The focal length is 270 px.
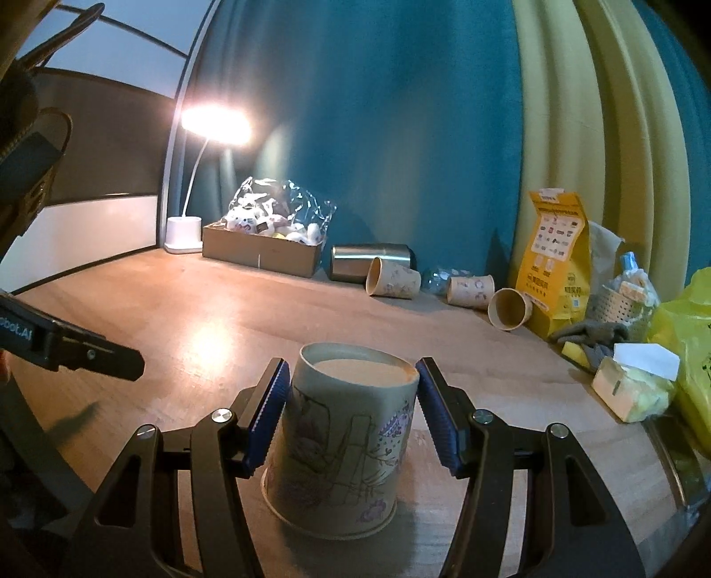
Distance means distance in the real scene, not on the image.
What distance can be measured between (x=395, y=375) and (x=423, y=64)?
0.644 meters

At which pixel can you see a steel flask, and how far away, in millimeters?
(369, 260), 508 millimeters

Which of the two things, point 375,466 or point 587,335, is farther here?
point 587,335

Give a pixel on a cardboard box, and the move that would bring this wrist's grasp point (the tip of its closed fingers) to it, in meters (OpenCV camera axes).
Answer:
(262, 251), offset (-0.173, -0.114, 0.372)

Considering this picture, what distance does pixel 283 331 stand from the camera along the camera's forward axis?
0.991 ft

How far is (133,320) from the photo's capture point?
240mm

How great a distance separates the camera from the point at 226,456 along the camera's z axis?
63 millimetres

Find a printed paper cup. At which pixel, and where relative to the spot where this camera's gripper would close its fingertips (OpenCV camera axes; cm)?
(342, 445), offset (-0.5, 1.9, -4.0)

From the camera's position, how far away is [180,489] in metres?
0.100

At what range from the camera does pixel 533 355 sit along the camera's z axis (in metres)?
0.333

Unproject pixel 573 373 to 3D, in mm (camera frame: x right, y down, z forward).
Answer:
(311, 114, 281)

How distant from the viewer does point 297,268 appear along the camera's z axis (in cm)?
50.8

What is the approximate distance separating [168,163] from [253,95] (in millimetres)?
251

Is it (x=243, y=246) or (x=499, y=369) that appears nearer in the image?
(x=499, y=369)

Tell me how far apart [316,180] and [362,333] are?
1.264ft

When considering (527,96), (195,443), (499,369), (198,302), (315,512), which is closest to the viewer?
(195,443)

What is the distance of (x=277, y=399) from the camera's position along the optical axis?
3.95 inches

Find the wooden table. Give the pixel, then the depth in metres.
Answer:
[213, 320], 0.289 metres

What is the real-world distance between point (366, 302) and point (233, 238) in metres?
0.288

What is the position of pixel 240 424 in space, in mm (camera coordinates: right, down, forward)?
(-36, 43, 76)

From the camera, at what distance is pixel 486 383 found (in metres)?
0.260
